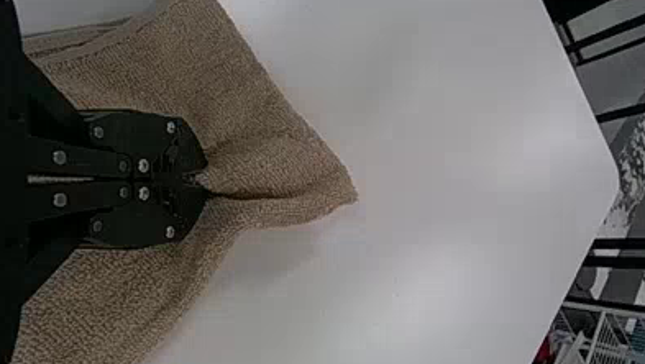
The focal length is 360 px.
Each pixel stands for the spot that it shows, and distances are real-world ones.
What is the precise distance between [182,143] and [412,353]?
9.34 inches

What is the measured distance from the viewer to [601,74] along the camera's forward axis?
2.522 metres

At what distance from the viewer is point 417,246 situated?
304 millimetres

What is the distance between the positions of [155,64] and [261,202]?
0.105 m

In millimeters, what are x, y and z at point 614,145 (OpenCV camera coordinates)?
(2051, -260, 2457)

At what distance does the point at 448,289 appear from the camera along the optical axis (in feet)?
1.036

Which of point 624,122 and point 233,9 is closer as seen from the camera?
point 233,9

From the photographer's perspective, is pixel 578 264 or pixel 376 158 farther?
pixel 578 264

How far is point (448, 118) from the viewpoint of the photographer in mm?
349

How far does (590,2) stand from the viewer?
1823mm

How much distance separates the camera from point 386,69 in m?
0.315

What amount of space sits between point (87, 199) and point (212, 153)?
9.3 cm

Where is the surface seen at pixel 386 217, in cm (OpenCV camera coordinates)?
(5.2, 2.9, 29.2)

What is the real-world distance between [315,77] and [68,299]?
20.9 centimetres

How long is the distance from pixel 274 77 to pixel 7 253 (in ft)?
0.647

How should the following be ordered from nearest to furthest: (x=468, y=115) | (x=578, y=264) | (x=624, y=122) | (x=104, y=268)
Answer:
(x=104, y=268) < (x=468, y=115) < (x=578, y=264) < (x=624, y=122)

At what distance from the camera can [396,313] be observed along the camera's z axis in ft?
0.929

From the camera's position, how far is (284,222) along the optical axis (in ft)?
0.692

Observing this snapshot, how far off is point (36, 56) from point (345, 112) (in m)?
0.196

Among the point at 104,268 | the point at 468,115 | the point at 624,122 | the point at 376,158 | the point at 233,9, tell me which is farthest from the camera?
the point at 624,122

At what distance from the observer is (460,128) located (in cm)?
35.6

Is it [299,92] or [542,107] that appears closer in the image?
[299,92]

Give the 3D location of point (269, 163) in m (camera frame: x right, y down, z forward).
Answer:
(-0.030, -0.011, 0.206)
